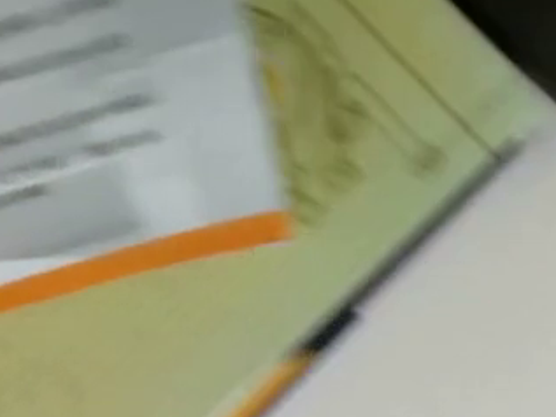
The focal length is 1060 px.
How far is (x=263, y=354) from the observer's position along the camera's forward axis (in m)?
0.239

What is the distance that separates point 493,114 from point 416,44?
0.024m

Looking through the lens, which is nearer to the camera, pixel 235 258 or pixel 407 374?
pixel 235 258

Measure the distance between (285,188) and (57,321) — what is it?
5.8 cm

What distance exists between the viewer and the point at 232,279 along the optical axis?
23.8 cm

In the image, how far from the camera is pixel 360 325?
0.303 metres

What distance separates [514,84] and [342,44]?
0.134 ft

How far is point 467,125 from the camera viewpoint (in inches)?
9.65

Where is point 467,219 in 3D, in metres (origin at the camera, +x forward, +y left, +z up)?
(0.307, -0.054, -0.003)

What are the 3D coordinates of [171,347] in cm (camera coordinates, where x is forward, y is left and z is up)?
(23.5, 2.4, -3.1)

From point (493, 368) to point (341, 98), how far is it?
5.79 inches

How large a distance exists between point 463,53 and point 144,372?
0.335 feet

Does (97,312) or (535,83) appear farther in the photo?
(535,83)

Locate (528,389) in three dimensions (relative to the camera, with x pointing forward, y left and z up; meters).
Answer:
(0.354, -0.082, -0.060)

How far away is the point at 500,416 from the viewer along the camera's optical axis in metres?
0.353

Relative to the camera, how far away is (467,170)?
0.805 feet

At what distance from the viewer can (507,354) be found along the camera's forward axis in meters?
0.353

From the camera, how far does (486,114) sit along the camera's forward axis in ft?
0.805

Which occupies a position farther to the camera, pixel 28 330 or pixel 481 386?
pixel 481 386

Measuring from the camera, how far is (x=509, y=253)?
353 millimetres

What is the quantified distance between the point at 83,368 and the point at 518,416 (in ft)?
0.574
